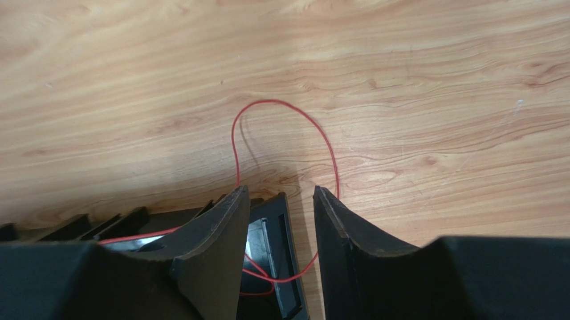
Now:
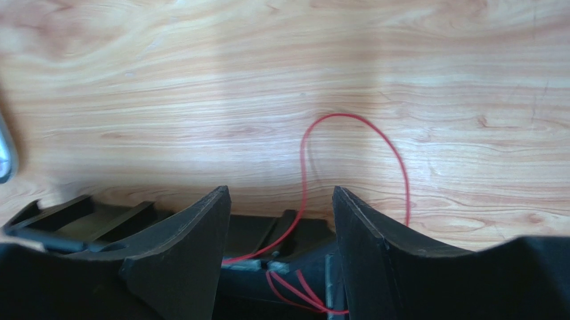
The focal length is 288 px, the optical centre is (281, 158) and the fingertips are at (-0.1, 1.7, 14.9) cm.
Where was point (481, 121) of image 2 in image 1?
[372, 83]
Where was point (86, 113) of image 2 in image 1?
[2, 133]
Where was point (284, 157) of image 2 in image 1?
[214, 143]
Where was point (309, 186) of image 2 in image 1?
[241, 167]
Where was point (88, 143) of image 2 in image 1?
[7, 165]
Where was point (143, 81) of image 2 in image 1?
[65, 91]
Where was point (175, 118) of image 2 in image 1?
[102, 124]
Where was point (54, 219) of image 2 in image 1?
out of view
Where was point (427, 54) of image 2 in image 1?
[319, 33]
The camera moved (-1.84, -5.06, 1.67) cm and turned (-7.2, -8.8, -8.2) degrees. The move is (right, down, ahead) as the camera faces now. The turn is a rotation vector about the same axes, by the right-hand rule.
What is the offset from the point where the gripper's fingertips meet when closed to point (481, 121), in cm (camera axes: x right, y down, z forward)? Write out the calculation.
Match in image 1: (372, 83)
Lens distortion: small
Without the rotation = (372, 83) rotated by (7.2, 8.8, 8.2) degrees = (442, 55)
Shift in y = 55 - 121 = -66 px
Pixels from centre = 55 - 158 = -103 px
Depth = (focal length * move down - pixels from centre * move ahead) / shift = (288 * (-5.06) - (-103) * 1.67) / (-66) = (-1457.28 - (-172.01)) / (-66) = -1285.27 / (-66) = 19.5 cm
Right of the camera: about 13.7 cm
Down from the camera: about -2.6 cm
Offset = (right, down, depth) - fingertips = (13.7, -2.6, 19.5) - (-0.1, 1.7, 14.9) = (13.8, -4.3, 4.6) cm
Would closing now pinch that exact spot? no
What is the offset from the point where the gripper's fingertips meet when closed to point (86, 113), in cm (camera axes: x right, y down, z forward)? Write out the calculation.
Match in image 1: (2, 133)
Lens distortion: small
Without the rotation = (2, 133) rotated by (7.2, 8.8, 8.2) degrees = (79, 68)
Shift in y = 68 - 113 = -45 px
Pixels from centre = 68 - 158 = -90 px
Depth = (focal length * move down - pixels from centre * move ahead) / shift = (288 * (-5.06) - (-90) * 1.67) / (-45) = (-1457.28 - (-150.3)) / (-45) = -1306.98 / (-45) = 29.0 cm
Right of the camera: about -19.9 cm
Down from the camera: about -4.7 cm
Offset = (right, down, depth) - fingertips = (-19.9, -4.7, 29.0) - (-0.1, 1.7, 14.9) = (-19.8, -6.4, 14.1) cm
Would closing now pinch that exact spot? no
